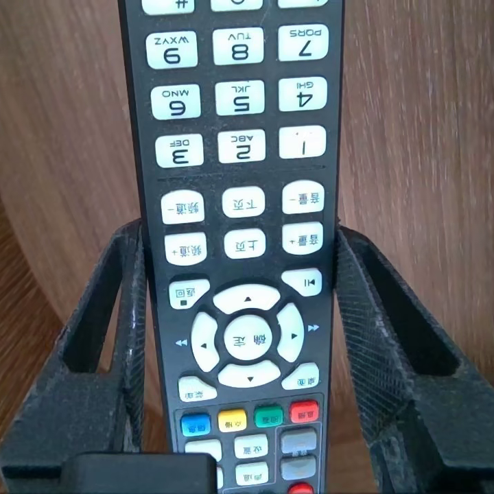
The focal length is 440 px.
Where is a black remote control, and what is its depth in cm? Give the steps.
Position in the image: (241, 136)
Endpoints: (148, 247), (333, 247)
Apparent size = 333 - 148 = 185 px
Actual size ≈ 4.6 cm
Distance from the camera = focal length × actual size / apparent size = 440 × 4.6 / 185 = 10.9 cm
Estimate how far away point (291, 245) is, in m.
0.109
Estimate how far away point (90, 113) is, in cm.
18.0
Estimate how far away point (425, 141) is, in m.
0.175
